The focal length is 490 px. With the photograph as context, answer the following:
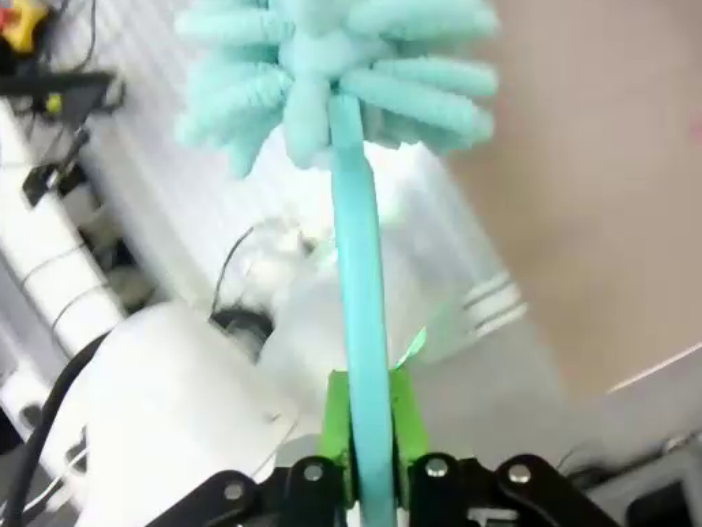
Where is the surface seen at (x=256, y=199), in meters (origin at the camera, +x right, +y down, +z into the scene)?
(-0.126, -0.086, 0.649)

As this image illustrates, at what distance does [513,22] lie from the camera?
0.351 meters

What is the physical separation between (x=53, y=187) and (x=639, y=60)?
0.758 metres

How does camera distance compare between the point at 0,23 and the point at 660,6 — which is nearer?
the point at 660,6

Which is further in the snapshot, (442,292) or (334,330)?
(442,292)

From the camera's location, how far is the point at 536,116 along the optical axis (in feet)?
1.226

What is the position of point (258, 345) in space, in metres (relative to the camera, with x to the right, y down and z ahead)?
(-0.135, 0.119, 0.701)

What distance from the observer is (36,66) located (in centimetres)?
69.0

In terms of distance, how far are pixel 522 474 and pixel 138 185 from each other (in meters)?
0.735

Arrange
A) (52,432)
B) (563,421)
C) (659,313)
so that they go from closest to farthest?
(659,313) < (52,432) < (563,421)

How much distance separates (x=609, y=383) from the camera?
1.408 feet

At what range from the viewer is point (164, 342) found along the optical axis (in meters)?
0.292

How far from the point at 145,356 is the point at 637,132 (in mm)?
404

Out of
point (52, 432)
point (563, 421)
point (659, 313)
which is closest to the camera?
point (659, 313)

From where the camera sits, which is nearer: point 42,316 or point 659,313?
point 659,313

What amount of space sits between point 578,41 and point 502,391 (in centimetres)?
120.4

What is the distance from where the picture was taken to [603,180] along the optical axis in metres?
0.372

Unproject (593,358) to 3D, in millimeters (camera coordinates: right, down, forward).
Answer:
(232, 91, 427)

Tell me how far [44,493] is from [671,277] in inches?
50.70

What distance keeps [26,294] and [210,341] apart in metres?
0.623

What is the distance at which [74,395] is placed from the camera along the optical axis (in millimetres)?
774

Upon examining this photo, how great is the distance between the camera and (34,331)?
744 millimetres

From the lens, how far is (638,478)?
3.840 ft
